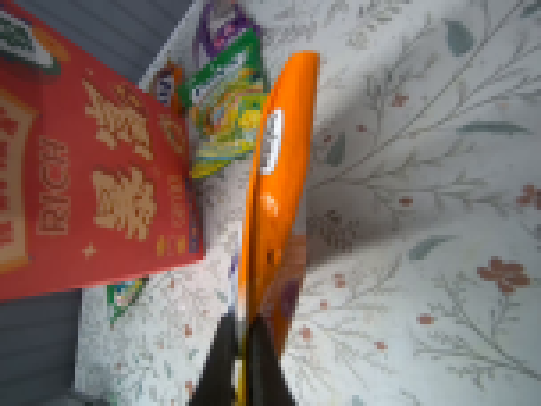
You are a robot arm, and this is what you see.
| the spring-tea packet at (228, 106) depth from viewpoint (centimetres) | 27.5 |
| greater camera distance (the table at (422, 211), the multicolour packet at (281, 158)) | table |
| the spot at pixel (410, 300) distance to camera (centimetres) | 17.9 |
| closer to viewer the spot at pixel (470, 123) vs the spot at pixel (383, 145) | spot at pixel (470, 123) |
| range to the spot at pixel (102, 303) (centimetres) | 51.4 |
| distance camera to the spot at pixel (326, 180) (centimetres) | 23.0 |
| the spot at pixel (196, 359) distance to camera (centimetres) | 29.7 |
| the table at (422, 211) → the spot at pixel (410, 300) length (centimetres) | 6.1 |
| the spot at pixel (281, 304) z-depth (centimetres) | 9.7 |
